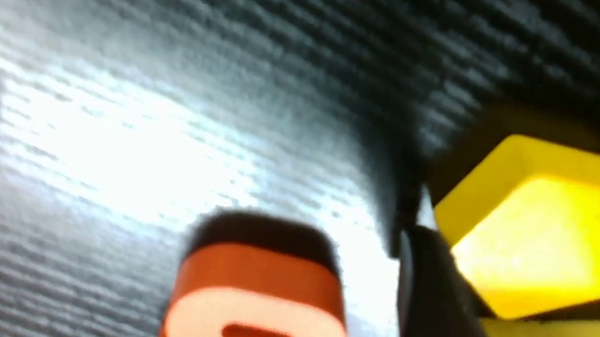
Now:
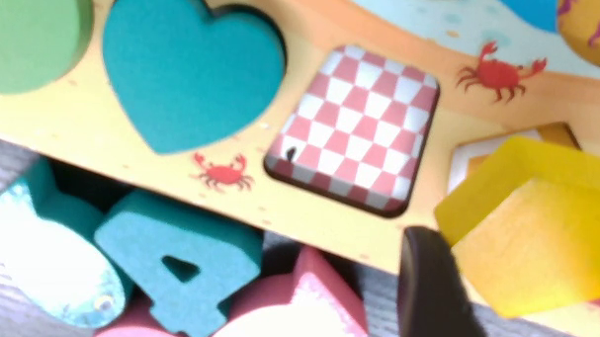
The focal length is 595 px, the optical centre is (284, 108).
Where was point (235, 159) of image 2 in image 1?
out of view
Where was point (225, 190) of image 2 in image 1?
out of view
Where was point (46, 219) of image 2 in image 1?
out of view
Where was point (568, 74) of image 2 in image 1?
out of view
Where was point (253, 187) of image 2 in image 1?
out of view
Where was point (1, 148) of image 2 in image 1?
out of view
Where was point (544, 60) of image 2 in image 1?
out of view
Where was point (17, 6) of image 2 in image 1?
out of view
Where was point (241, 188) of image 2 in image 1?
out of view
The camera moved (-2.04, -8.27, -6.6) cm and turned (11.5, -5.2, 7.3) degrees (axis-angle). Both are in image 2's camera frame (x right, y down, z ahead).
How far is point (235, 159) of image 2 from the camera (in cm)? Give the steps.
In image 1: out of view, so can't triangulate
Depth ≈ 13.2 cm
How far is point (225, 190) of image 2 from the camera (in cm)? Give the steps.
In image 1: out of view, so can't triangulate
Depth ≈ 13.5 cm
